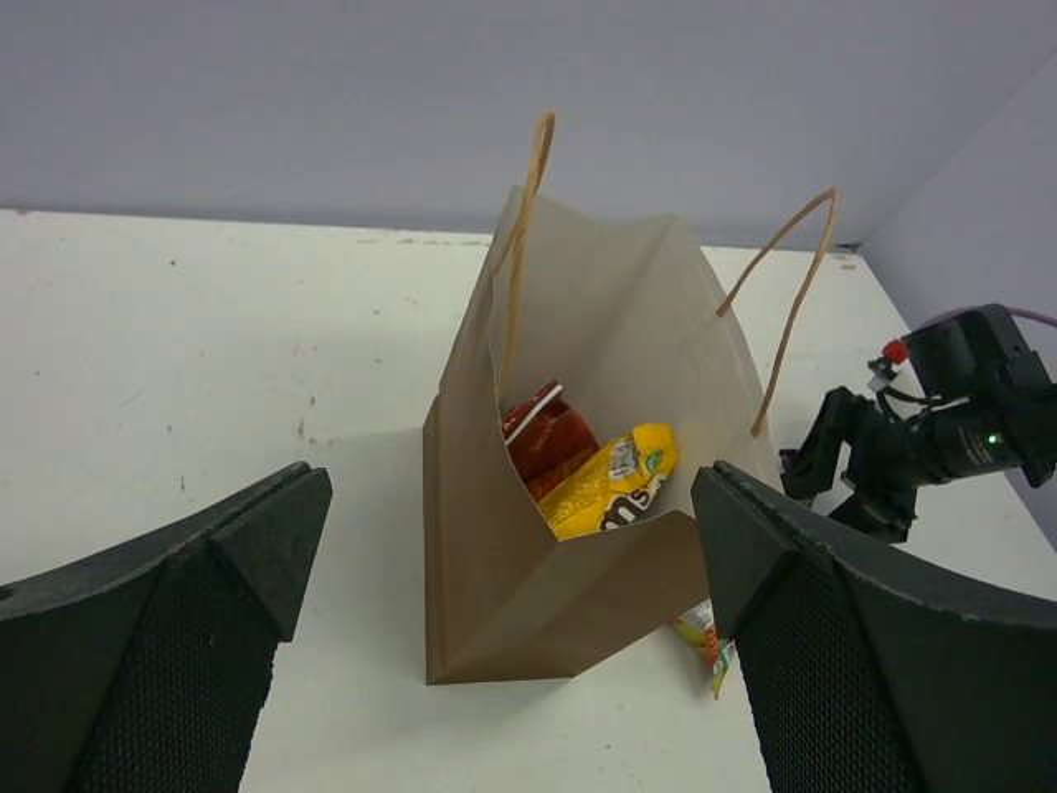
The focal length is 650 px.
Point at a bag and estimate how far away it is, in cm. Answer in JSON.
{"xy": [618, 313], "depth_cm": 43.5}
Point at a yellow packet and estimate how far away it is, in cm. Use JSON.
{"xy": [611, 491], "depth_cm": 37.3}
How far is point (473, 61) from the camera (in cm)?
55.5
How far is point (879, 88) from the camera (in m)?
0.723
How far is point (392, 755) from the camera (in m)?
0.419
